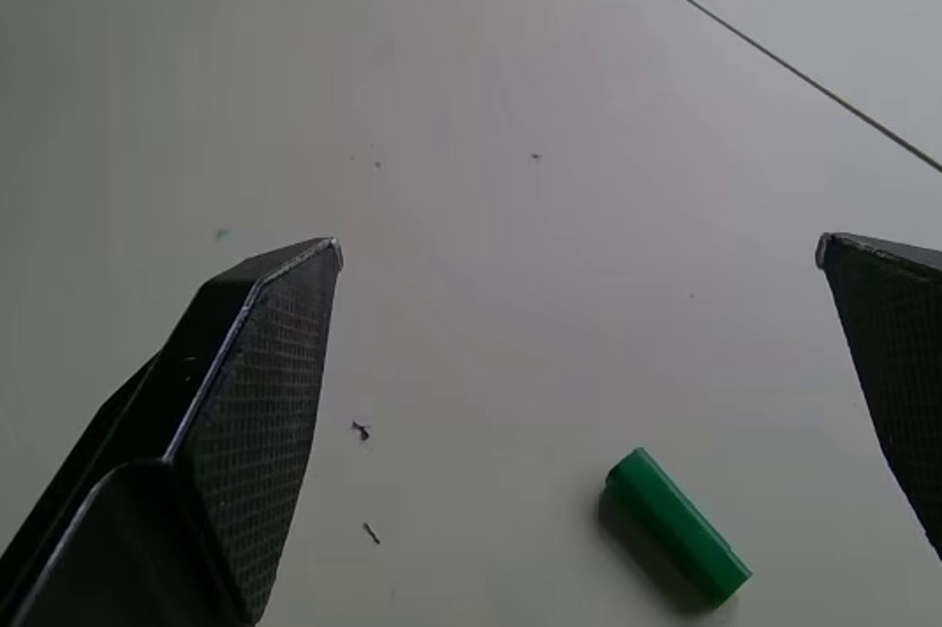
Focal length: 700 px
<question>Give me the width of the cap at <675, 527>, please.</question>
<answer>1.1 cm</answer>
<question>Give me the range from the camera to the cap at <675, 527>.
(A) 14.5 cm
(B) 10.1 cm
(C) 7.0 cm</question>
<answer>A</answer>
